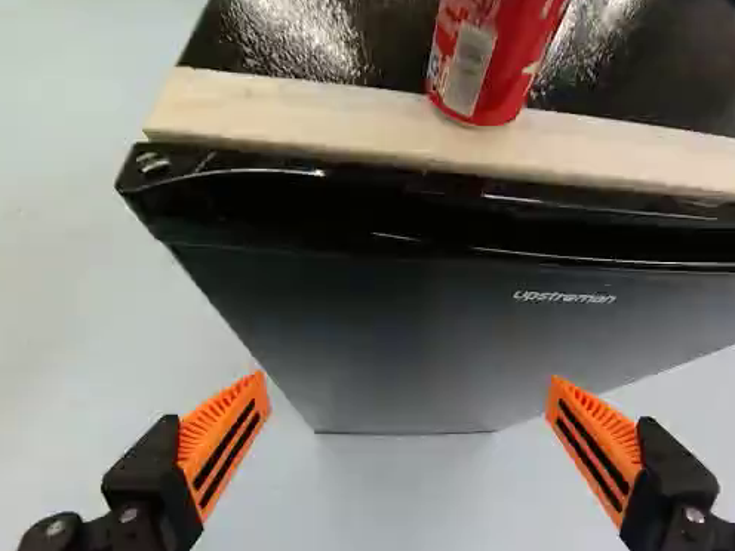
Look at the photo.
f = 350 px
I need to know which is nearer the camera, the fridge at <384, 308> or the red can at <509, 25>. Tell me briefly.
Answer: the red can
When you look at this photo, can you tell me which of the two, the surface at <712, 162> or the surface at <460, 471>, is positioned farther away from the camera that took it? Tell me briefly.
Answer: The surface at <460, 471> is the farther one.
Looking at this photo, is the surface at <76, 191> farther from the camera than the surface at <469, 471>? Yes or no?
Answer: Yes.
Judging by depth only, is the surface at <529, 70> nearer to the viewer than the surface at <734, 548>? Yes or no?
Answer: No.
